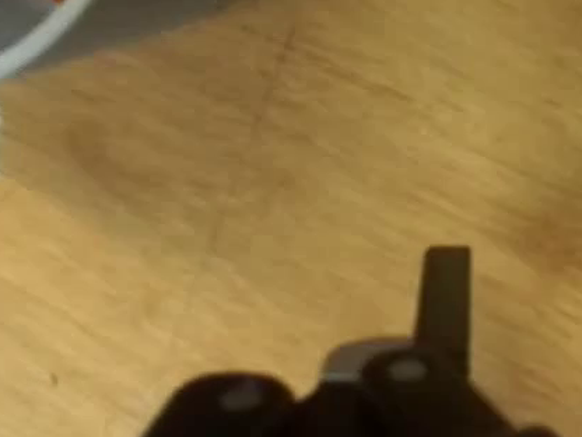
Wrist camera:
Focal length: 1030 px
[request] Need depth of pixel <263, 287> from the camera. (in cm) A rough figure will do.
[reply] 20 centimeters
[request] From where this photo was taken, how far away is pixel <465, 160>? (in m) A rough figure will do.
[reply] 0.18 meters
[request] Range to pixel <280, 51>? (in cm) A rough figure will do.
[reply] 19 centimeters
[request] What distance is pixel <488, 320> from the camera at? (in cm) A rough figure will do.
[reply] 18 centimeters
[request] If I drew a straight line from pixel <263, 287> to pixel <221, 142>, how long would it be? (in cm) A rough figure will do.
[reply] 3 centimeters
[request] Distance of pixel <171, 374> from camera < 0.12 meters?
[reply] Nope
